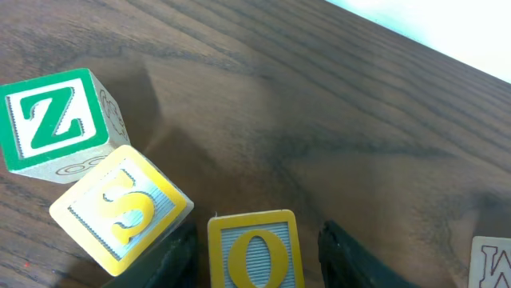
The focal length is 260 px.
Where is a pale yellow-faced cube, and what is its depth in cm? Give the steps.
Position in the image: (252, 238)
Endpoints: (209, 254), (299, 248)
Apparent span = sqrt((299 - 209)^2 + (254 - 248)^2) = 90 px
Real span ≈ 2.9 cm
Depth = focal length * real span / apparent span = 260 * 2.9 / 90 = 8.4 cm
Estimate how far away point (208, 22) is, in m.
0.14
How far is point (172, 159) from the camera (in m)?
0.12
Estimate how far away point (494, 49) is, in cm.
15.1
